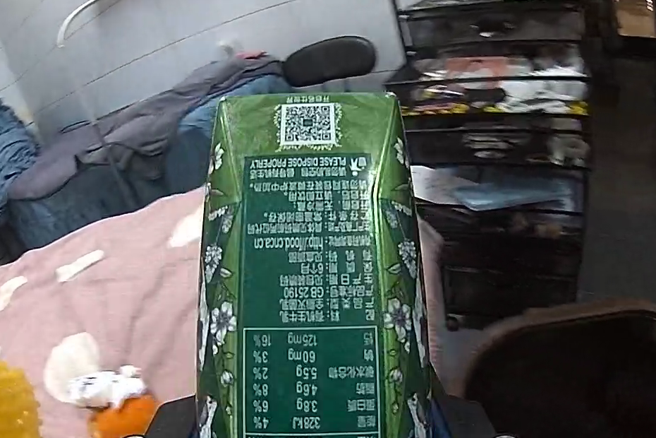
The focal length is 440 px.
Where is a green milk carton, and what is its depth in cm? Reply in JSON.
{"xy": [313, 367], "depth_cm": 7.9}
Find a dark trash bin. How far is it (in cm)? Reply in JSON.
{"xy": [603, 382], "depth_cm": 31.0}
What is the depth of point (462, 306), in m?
1.062
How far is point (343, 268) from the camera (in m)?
0.085
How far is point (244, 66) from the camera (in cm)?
123.2
